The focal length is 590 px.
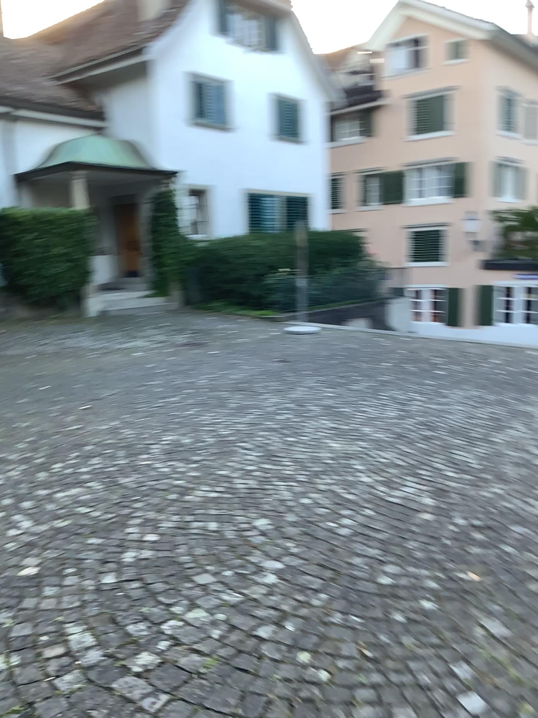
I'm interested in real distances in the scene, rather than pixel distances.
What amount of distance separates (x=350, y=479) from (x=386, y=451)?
0.71m

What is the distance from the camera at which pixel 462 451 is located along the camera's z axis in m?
4.49

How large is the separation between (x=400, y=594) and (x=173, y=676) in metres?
1.02

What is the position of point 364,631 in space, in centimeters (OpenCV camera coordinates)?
(36, 104, 222)

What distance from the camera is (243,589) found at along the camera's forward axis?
248 centimetres

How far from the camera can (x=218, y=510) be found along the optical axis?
3.31 meters

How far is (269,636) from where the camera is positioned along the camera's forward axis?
2156 millimetres

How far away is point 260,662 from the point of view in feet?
6.60

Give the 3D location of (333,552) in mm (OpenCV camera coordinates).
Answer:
(315, 965, 2848)

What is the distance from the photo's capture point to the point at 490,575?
8.69 feet

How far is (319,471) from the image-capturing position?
402 centimetres

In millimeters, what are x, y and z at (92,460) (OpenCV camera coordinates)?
(-1212, 752, 4105)

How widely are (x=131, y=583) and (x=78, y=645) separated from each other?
0.43 m

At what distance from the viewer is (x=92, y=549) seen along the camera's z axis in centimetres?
280

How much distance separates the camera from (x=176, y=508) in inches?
131

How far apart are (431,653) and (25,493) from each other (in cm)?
243
